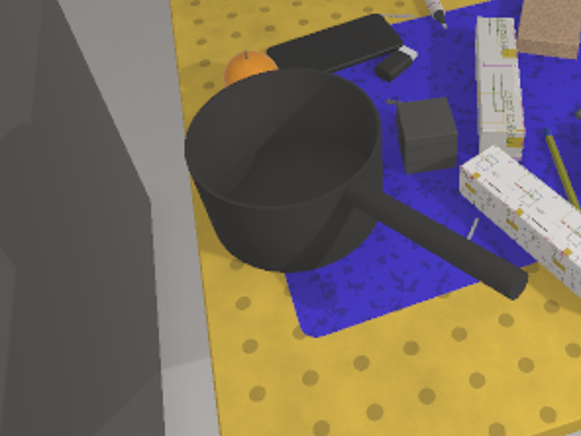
| farthest of the spot at pixel (183, 425) and the spot at pixel (554, 101) | The spot at pixel (183, 425) |
| est. distance the spot at pixel (313, 22) to the spot at pixel (165, 132) | 128.2 centimetres |
| relative depth the spot at pixel (165, 132) wrt the phone located at (338, 46) | 127.3 centimetres |
| the box located at (550, 22) → the phone located at (338, 46) length | 25.4 centimetres |
| distance from the spot at pixel (554, 101) to the spot at pixel (356, 55) | 23.3 centimetres |
| line length the spot at pixel (183, 425) to the spot at pixel (540, 12) | 113.0 centimetres |
| the box located at (550, 22) depth (from camera) | 76.3 centimetres |
| depth to the spot at pixel (313, 22) | 85.5 centimetres |
